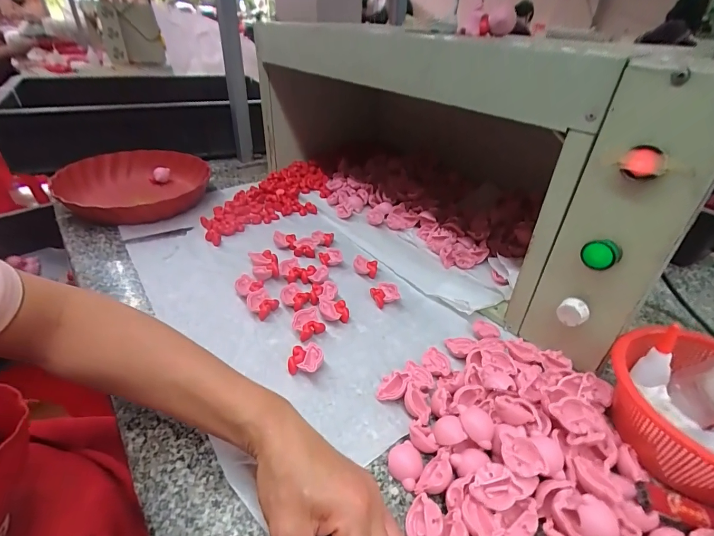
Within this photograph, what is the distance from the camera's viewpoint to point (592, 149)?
30.9cm

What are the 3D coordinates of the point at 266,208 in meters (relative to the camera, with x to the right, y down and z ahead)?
(-0.164, -0.107, 0.657)

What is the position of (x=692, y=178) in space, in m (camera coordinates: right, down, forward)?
(0.245, -0.066, 0.266)

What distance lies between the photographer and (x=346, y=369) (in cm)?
37.7

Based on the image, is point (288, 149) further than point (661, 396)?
Yes

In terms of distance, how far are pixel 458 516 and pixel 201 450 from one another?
0.207 m

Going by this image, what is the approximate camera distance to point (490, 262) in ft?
1.625

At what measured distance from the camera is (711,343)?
0.340 m

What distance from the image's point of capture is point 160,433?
31.2cm

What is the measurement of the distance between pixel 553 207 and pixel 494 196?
1.113ft

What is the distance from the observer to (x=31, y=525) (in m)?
0.272

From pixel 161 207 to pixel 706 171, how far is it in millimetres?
646

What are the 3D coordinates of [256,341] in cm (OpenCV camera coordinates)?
(-11.1, 8.1, 40.2)

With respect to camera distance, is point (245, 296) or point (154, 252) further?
point (154, 252)

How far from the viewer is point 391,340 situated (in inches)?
16.59

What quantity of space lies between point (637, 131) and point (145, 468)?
464 millimetres

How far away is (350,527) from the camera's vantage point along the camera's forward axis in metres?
0.207

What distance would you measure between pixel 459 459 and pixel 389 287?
0.227 meters

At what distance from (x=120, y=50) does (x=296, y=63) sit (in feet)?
6.763

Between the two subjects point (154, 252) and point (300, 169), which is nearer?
point (154, 252)

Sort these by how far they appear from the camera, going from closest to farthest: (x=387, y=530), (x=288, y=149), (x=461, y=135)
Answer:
1. (x=387, y=530)
2. (x=461, y=135)
3. (x=288, y=149)

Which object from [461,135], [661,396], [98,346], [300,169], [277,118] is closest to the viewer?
[98,346]

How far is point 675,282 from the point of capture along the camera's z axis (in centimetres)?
53.8
